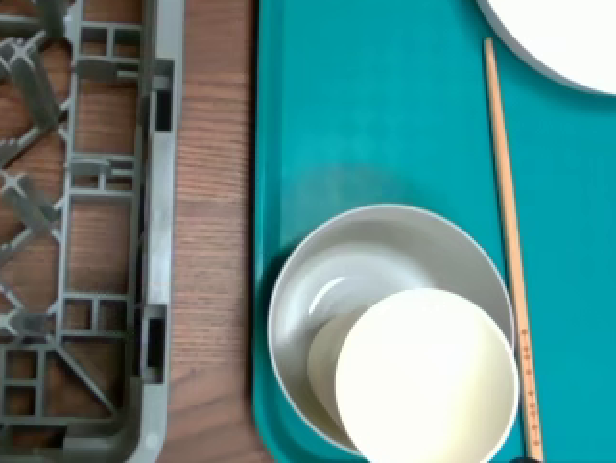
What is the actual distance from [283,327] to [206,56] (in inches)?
6.13

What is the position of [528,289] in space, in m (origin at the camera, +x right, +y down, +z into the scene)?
(0.122, 0.033, 0.376)

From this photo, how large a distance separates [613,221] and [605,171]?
1.17 inches

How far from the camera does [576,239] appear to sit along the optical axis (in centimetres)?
38.9

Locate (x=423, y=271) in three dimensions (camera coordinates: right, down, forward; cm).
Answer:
(5.8, 2.1, 33.9)

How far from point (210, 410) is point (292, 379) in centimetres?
4.6

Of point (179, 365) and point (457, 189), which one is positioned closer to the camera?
point (179, 365)

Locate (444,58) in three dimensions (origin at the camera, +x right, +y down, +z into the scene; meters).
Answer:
(0.076, -0.100, 0.384)

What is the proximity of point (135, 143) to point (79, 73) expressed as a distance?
0.048m

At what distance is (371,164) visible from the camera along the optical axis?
1.188ft

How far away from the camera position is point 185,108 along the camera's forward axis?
0.341 metres

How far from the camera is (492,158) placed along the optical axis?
15.06 inches

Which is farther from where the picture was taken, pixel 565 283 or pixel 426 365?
pixel 565 283

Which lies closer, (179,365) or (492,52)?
(179,365)

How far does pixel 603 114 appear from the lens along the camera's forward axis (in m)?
0.406

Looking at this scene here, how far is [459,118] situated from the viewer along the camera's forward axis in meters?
0.381

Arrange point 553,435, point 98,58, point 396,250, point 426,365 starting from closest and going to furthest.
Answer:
point 426,365 → point 98,58 → point 396,250 → point 553,435

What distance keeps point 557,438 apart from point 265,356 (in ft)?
0.566

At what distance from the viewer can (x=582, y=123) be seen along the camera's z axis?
1.318 feet

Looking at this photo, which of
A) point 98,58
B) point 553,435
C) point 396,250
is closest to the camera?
point 98,58

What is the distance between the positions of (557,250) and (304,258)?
16.0 centimetres

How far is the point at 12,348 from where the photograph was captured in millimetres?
282

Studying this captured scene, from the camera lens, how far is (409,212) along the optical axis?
31.0 cm
